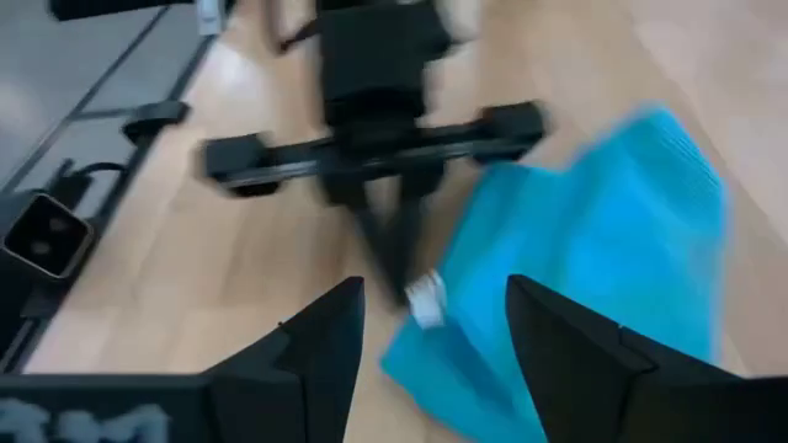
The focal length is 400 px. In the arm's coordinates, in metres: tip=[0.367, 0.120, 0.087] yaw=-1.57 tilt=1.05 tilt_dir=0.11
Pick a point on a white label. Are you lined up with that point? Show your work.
White label: at (424, 295)
Where the gripper would land if lowered straight down: (454, 392)
Gap right in the image ≈ -0.011 m
Gap up in the image ≈ 0.046 m
Image right, in the arm's axes = (cos(yaw), sin(yaw)) = (cos(-1.57), sin(-1.57)) = (0.001, -1.000)
Image up, in the arm's axes = (-sin(yaw), cos(yaw)) = (1.000, 0.001)
Move = gap right × image right + gap up × image up = -0.011 × (0.001, -1.000) + 0.046 × (1.000, 0.001) = (0.046, 0.011) m
New position = tip + move = (0.367, 0.120) + (0.046, 0.011) = (0.413, 0.131) m
Distance to move = √(0.046² + 0.011²) = 0.047 m
Lined up (within 0.02 m)? 0.047 ≥ 0.02, so no
